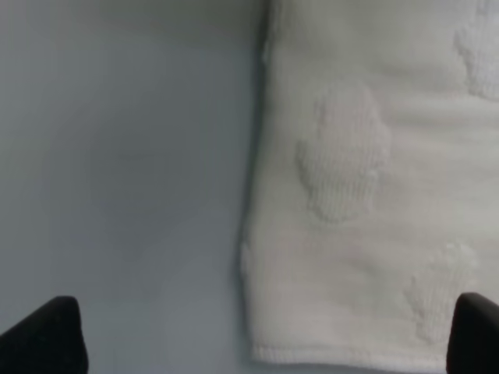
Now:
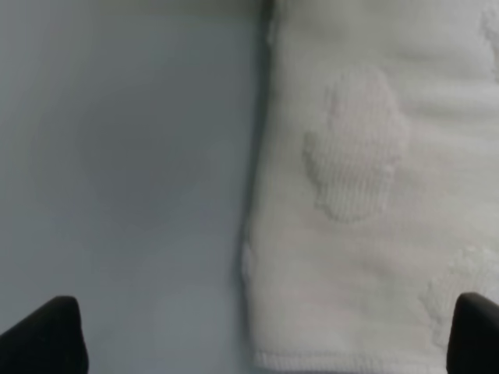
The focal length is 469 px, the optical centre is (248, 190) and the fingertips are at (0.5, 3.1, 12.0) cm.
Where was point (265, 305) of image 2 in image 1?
[262, 301]
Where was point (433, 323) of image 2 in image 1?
[416, 317]
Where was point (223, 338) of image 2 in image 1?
[223, 334]
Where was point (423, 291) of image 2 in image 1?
[407, 287]
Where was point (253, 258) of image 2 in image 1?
[251, 257]
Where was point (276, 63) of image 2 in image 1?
[270, 79]
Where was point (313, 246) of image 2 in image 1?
[306, 245]
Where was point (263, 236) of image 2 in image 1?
[259, 236]
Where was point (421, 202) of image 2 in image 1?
[403, 204]
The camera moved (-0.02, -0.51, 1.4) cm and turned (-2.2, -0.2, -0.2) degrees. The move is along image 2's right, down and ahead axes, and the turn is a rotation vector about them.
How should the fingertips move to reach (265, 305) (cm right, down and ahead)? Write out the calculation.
Match in image 1: (262, 301)
Lens distortion: small
Without the rotation = (262, 301) rotated by (2.2, 0.2, 0.2) degrees = (263, 282)
Shift in y = 282 − 305 = -23 px
Pixels from centre = 282 − 190 = 92 px
Depth = (focal length × move down − pixels from centre × move ahead) ÷ shift = (469 × (-0.51) − 92 × 1.4) ÷ (-23) = (-239.19 − 128.8) ÷ (-23) = -367.99 ÷ (-23) = 16.0 cm
Right of the camera = (x − centre x) × depth ÷ focal length = (265 − 248) × 16.0 ÷ 469 = 0.6 cm
Down from the camera = (y − centre y) × depth ÷ focal length = (305 − 190) × 16.0 ÷ 469 = 3.9 cm
Offset = (right, down, depth) − fingertips = (0.6, 3.9, 16.0) − (0.5, 3.1, 12.0) = (0.1, 0.8, 4.0) cm
If I closed now, would that point be between the fingertips? no
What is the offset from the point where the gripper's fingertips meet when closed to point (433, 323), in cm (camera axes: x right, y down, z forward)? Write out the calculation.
Match in image 1: (416, 317)
Lens distortion: small
Without the rotation = (416, 317) rotated by (2.2, 0.2, 0.2) degrees = (416, 299)
Shift in y = 299 − 323 = -24 px
Pixels from centre = 299 − 190 = 109 px
Depth = (focal length × move down − pixels from centre × move ahead) ÷ shift = (469 × (-0.51) − 109 × 1.4) ÷ (-24) = (-239.19 − 152.6) ÷ (-24) = -391.79 ÷ (-24) = 16.3 cm
Right of the camera = (x − centre x) × depth ÷ focal length = (433 − 248) × 16.3 ÷ 469 = 6.4 cm
Down from the camera = (y − centre y) × depth ÷ focal length = (323 − 190) × 16.3 ÷ 469 = 4.6 cm
Offset = (right, down, depth) − fingertips = (6.4, 4.6, 16.3) − (0.5, 3.1, 12.0) = (5.9, 1.5, 4.3) cm
If I closed now, would that point be between the fingertips? no
